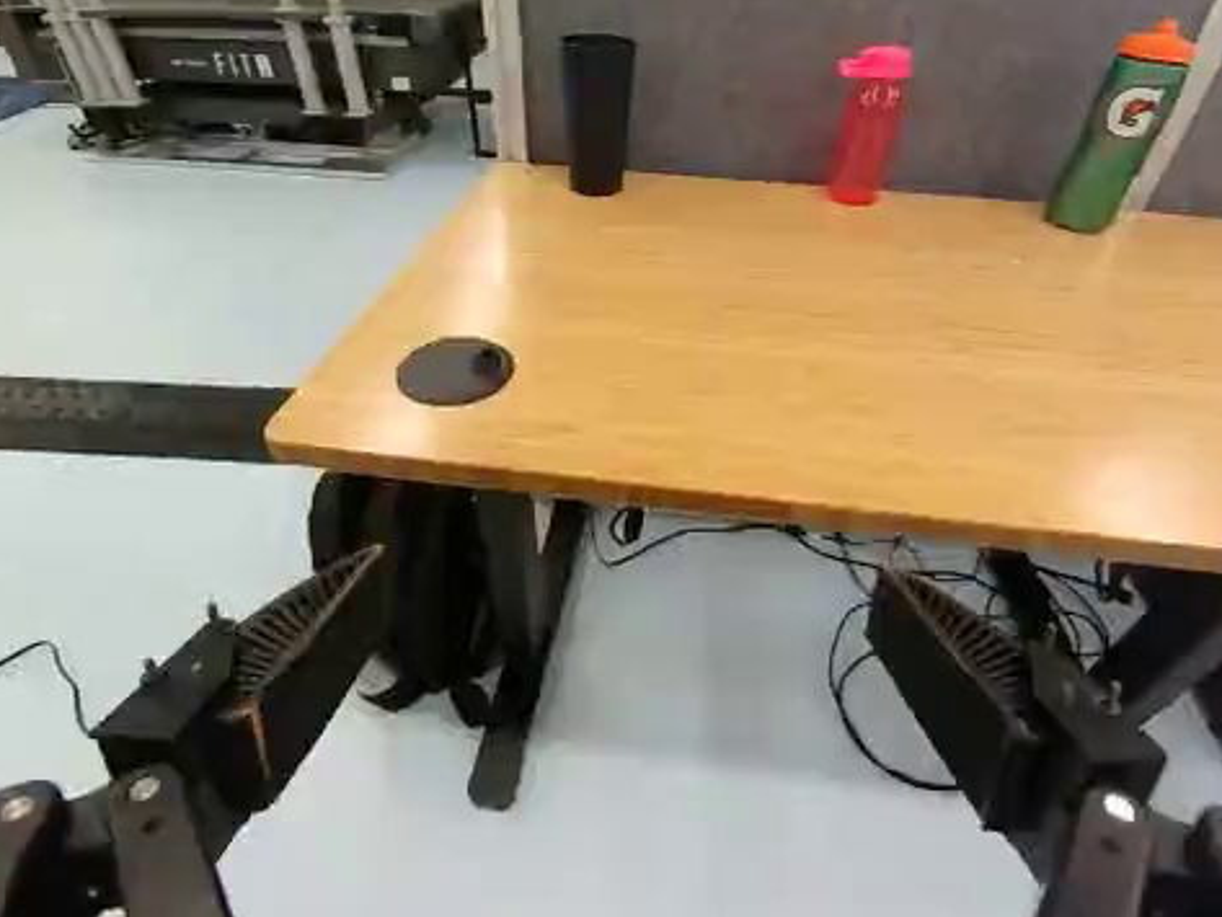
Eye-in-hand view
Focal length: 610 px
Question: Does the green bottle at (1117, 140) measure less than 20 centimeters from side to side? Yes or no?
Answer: yes

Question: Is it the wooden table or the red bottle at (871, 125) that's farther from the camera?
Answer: the red bottle

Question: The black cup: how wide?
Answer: 7.5 centimeters

